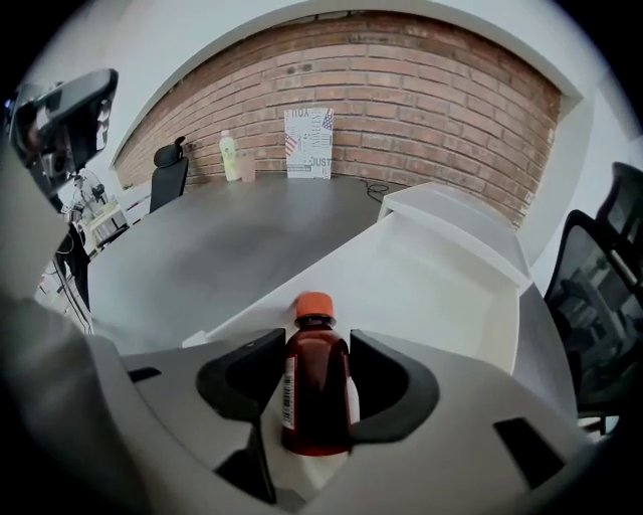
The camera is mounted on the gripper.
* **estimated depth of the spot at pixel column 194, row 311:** 15.1 centimeters
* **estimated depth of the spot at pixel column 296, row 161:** 53.3 centimeters
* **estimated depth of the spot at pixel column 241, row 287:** 18.3 centimeters
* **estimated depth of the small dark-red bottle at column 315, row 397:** 6.6 centimeters
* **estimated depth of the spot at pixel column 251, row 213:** 34.2 centimeters
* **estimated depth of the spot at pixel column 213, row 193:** 49.2 centimeters
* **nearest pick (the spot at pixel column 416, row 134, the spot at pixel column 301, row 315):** the spot at pixel column 301, row 315
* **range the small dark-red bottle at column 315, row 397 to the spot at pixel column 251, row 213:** 36.8 centimeters
